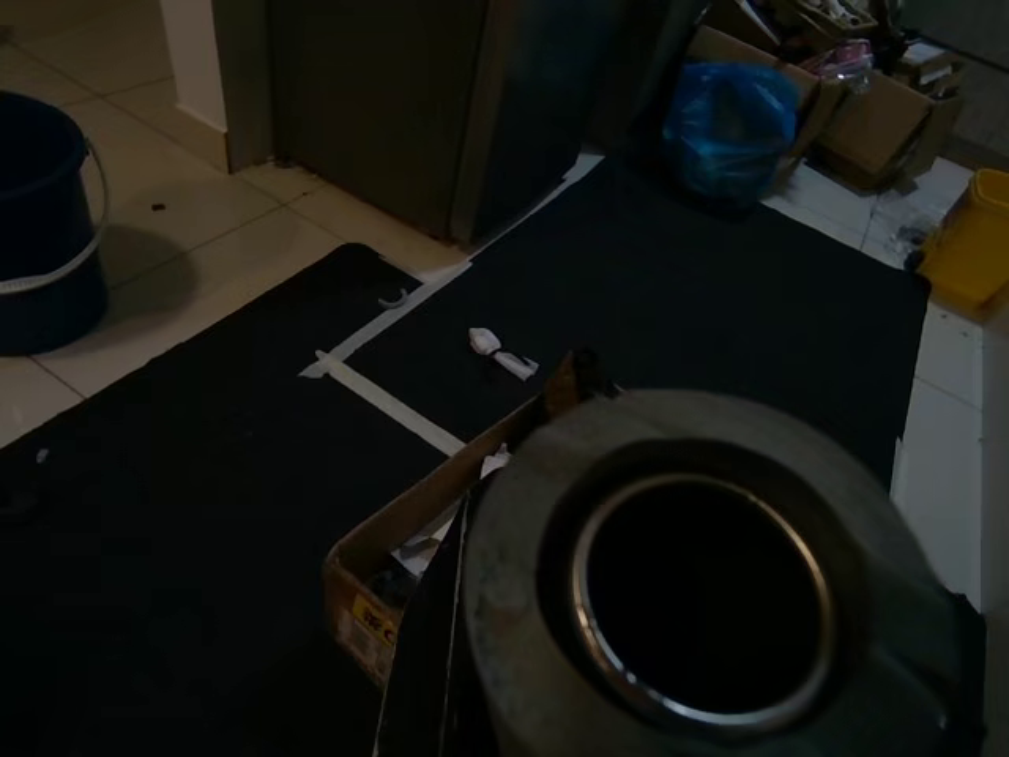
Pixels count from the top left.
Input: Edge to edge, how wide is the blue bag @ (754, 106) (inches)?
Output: ~11.0 inches.
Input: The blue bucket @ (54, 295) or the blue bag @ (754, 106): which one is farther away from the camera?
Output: The blue bag.
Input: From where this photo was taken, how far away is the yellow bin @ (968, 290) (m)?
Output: ~1.391 meters.
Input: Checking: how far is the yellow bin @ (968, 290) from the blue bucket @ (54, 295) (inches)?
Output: ~66.6 inches.
